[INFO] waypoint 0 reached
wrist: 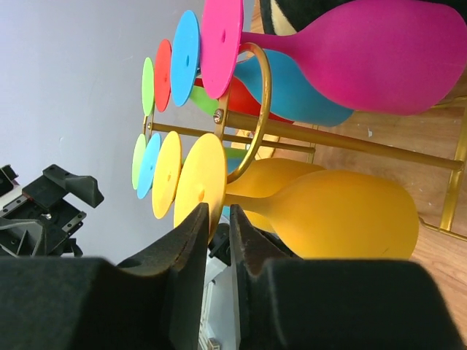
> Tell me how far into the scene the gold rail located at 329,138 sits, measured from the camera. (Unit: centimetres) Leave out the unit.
21.1
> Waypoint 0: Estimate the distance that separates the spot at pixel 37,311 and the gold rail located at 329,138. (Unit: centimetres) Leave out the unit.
20.8
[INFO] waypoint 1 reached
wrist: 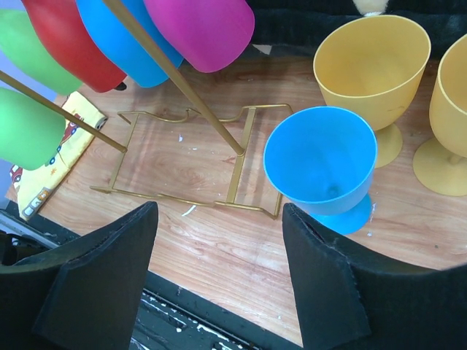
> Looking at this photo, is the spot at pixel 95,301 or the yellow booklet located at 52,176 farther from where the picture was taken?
yellow booklet located at 52,176
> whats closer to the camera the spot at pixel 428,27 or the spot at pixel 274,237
spot at pixel 428,27
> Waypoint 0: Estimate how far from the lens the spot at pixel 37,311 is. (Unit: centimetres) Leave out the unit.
3.0
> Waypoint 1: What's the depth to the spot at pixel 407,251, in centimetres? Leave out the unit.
30.9
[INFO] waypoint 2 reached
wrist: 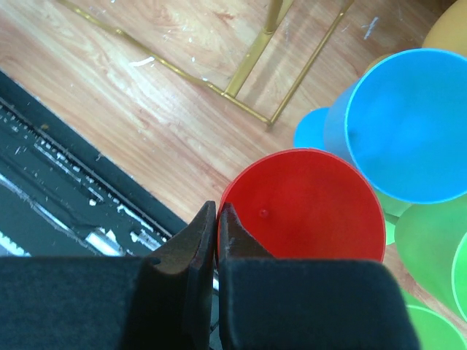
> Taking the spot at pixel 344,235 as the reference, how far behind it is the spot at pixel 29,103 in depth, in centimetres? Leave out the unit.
17.2
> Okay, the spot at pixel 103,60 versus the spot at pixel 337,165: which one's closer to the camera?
spot at pixel 337,165
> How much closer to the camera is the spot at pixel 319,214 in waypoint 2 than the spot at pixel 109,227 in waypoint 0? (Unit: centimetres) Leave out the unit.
67.1
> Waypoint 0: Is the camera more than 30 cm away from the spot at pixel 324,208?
no
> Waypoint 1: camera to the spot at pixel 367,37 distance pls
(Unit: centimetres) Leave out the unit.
25.3
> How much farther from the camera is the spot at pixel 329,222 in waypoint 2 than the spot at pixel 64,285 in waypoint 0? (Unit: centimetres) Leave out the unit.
13.1
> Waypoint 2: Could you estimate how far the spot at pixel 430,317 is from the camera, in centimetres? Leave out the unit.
16.1
